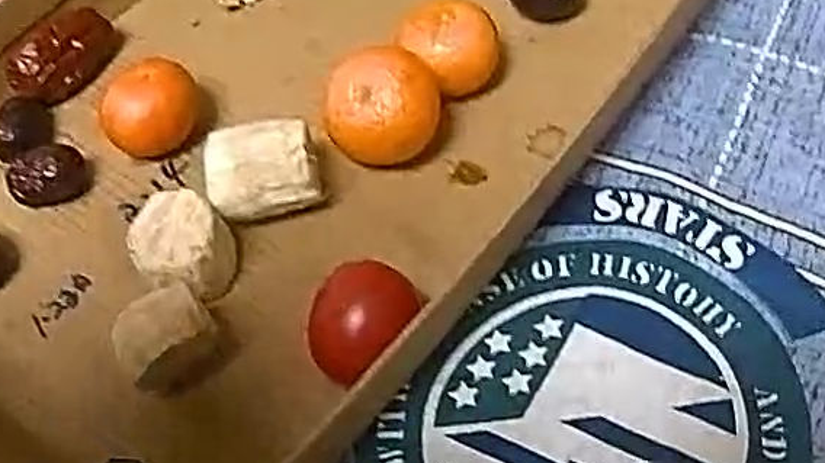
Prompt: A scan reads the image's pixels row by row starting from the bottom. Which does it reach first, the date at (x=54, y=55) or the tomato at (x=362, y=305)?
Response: the tomato

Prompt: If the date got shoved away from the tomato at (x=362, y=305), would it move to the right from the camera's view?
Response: no

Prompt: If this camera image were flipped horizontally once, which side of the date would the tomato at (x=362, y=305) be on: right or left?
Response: left

